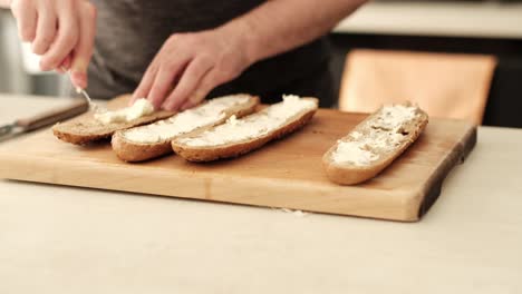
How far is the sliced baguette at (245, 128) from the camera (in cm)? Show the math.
Edges: (178, 156), (318, 103)
Physical size ≈ 19.5 cm
Size in the image = sqrt((318 - 178)^2 + (156 - 103)^2) = 150 px
Focal length ≈ 1110 px
Distance from the camera = focal length * physical size / size in the image = 1110 * 19.5 / 150 = 144.3 cm
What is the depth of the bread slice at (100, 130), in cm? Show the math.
Edges: (51, 129), (175, 112)
Physical size ≈ 16.6 cm
Size in the image = sqrt((175 - 51)^2 + (129 - 112)^2) = 125 px
Distance from the camera = focal length * physical size / size in the image = 1110 * 16.6 / 125 = 147.4 cm
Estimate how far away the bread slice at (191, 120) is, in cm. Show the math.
Edges: (113, 150), (259, 102)
Physical size ≈ 20.5 cm
Size in the image = sqrt((259 - 113)^2 + (150 - 102)^2) = 154 px
Distance from the camera = focal length * physical size / size in the image = 1110 * 20.5 / 154 = 147.8 cm
